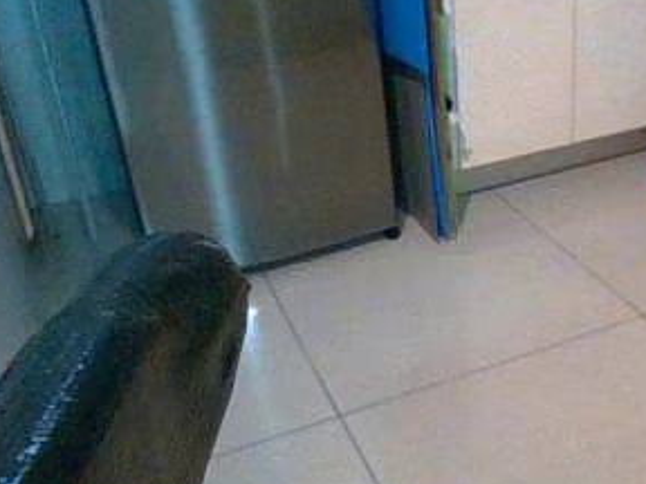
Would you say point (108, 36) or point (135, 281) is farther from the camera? point (108, 36)
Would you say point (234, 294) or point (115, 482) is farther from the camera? point (234, 294)
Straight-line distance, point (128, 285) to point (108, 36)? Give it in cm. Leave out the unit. 137.7
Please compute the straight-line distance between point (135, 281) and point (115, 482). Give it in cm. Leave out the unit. 2.2
